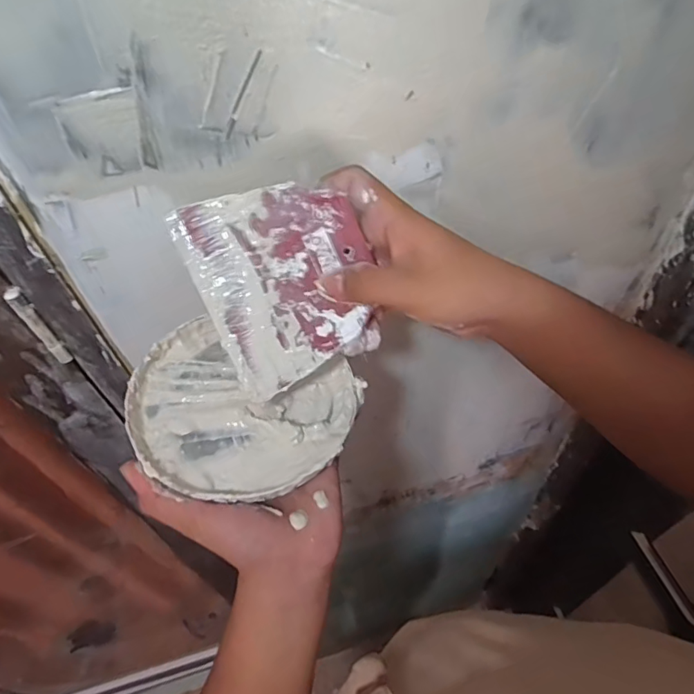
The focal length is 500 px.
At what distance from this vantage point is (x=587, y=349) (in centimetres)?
31.5

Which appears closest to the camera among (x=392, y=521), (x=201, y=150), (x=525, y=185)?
(x=201, y=150)

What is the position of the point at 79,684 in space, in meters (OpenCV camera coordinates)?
(-0.885, 1.119, 1.655)

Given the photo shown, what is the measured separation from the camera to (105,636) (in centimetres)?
192.5

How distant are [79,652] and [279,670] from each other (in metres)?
1.807

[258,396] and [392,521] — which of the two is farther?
[392,521]

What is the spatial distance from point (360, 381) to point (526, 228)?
0.788ft

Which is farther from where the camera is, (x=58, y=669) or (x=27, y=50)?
(x=58, y=669)

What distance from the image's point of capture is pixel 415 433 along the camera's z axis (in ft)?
2.332

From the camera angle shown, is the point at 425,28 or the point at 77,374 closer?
the point at 425,28

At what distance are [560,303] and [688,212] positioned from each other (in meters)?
0.311

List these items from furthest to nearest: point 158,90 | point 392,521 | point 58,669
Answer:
point 58,669
point 392,521
point 158,90

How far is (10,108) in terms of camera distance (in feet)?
0.944

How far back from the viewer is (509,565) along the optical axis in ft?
4.710

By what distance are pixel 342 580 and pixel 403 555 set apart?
6.03 inches

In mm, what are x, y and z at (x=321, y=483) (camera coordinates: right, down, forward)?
(-17, 91, 333)

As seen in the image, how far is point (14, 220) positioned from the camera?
1.110 ft

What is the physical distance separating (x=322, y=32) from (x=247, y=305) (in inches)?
6.76

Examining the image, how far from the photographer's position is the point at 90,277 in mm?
385

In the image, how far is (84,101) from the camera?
0.970 ft

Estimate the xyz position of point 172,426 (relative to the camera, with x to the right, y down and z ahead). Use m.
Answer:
(-0.118, 0.054, 0.339)

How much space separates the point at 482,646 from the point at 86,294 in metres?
0.416

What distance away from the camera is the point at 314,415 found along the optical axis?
1.156 ft
